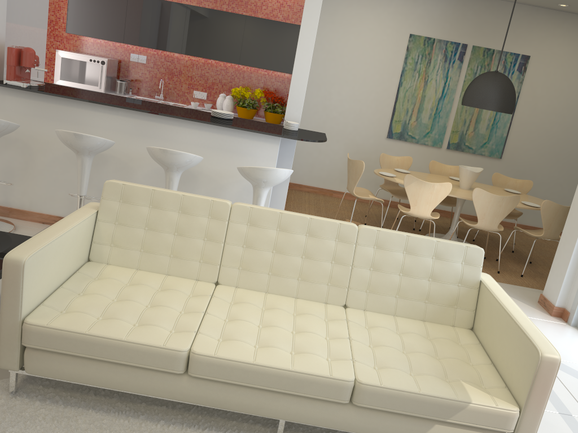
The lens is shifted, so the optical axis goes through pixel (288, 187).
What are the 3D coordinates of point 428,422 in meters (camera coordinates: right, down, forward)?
(0.66, 1.11, 2.35)

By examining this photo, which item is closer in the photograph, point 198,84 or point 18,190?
point 18,190

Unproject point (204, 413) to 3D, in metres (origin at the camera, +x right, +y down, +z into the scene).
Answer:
(-0.43, 1.15, 2.54)

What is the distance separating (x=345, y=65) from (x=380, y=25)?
2.37ft

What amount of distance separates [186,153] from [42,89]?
5.16 feet

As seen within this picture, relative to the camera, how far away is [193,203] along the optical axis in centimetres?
302

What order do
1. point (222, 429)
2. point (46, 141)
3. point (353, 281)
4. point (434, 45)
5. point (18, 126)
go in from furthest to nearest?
point (434, 45), point (46, 141), point (18, 126), point (353, 281), point (222, 429)

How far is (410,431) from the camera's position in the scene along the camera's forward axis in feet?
7.73

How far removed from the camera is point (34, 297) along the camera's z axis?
94.3 inches

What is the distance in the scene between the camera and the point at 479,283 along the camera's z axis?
9.92 ft

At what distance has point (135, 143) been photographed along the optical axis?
173 inches

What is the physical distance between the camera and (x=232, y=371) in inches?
90.8

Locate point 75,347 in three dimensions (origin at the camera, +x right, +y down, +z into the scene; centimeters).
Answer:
(-99, 74, 231)

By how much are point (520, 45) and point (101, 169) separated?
5.87 meters

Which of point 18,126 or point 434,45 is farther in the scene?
point 434,45

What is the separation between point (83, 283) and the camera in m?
2.74

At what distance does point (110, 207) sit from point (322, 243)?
4.25 ft

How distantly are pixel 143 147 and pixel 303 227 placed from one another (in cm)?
203

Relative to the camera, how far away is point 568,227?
15.1 feet

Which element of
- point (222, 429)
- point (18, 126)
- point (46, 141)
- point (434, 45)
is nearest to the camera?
point (222, 429)

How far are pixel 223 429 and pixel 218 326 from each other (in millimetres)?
492

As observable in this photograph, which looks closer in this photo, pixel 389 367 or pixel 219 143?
pixel 389 367

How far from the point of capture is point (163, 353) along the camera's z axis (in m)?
2.30
